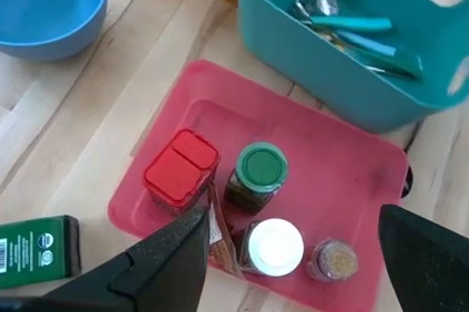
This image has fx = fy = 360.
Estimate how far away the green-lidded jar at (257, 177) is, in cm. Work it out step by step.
Physical size ≈ 4.0 cm
Edge pixels: (236, 164), (277, 189)
Apparent size = sqrt((277 - 236)^2 + (189 - 164)^2) = 48 px
Distance = focal length * physical size / apparent size = 360 * 4.0 / 48 = 30.0 cm
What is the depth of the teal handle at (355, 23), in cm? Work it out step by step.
Physical size ≈ 10.9 cm
Edge pixels: (310, 22), (391, 25)
Apparent size = sqrt((391 - 310)^2 + (25 - 22)^2) = 81 px
Distance = focal length * physical size / apparent size = 360 * 10.9 / 81 = 48.4 cm
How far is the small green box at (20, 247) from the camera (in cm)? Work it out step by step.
Physical size ≈ 5.5 cm
Edge pixels: (17, 223), (27, 284)
Apparent size = sqrt((27 - 17)^2 + (284 - 223)^2) = 62 px
Distance = focal length * physical size / apparent size = 360 * 5.5 / 62 = 31.9 cm
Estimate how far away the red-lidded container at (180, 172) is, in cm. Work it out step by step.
Physical size ≈ 5.0 cm
Edge pixels: (159, 154), (204, 190)
Apparent size = sqrt((204 - 159)^2 + (190 - 154)^2) = 58 px
Distance = focal length * physical size / apparent size = 360 * 5.0 / 58 = 31.0 cm
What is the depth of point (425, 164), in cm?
45.7
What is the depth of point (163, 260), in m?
0.07
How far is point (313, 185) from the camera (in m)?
0.42
